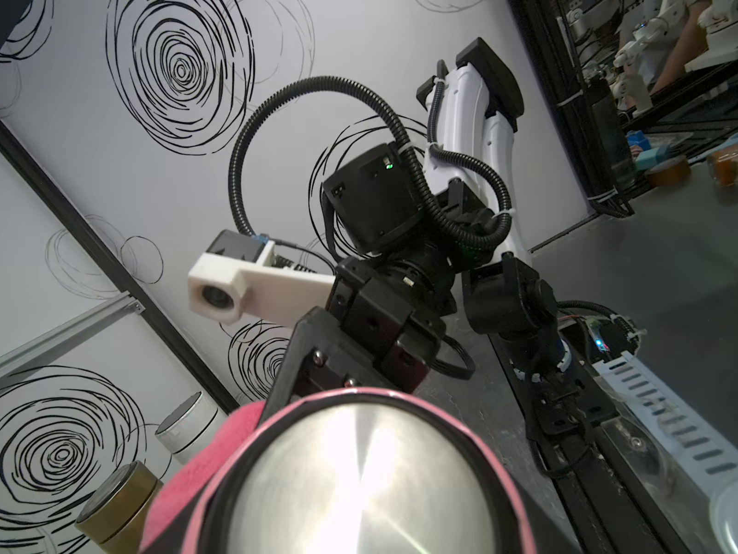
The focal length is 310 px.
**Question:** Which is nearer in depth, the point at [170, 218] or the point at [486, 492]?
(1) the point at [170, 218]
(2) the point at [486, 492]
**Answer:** 2

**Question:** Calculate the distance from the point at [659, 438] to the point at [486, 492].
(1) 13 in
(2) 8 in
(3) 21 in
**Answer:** 1

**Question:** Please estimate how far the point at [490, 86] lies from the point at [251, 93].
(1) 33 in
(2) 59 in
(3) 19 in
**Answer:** 3

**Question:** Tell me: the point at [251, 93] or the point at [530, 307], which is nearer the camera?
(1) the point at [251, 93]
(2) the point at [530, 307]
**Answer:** 2

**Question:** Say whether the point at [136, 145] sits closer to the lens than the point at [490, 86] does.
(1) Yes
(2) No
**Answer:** 2

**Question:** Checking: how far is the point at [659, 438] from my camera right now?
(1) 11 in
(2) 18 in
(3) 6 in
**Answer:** 1

